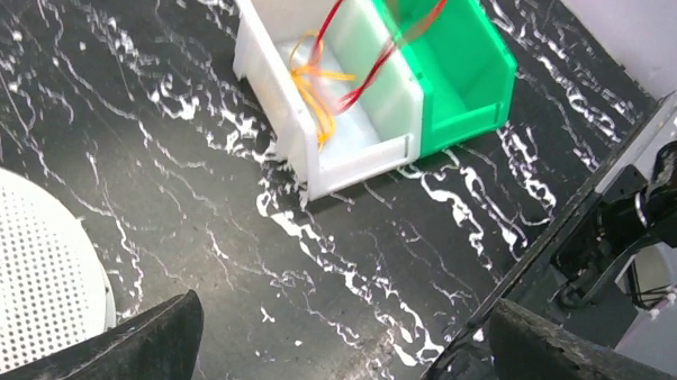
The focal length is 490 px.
Which way along the left-right axis of the frame is the hand from the white bin at (314, 74)?
1: right
2: left
Answer: 1: right
The white bin at (314, 74) needs to end up where the disc at (5, 232) is; how far left/right, up/down and forward/back should it go by the camera's axes?
1: right: 17.7 centimeters, down: 16.1 centimeters and back: 19.1 centimeters
2: left: 17.7 centimeters, up: 16.1 centimeters and back: 19.1 centimeters
3: left: 17.7 centimeters, down: 16.1 centimeters and back: 19.1 centimeters
4: right: 17.7 centimeters, up: 16.1 centimeters and back: 19.1 centimeters
Answer: 3: left: 17.7 centimeters, down: 16.1 centimeters and back: 19.1 centimeters
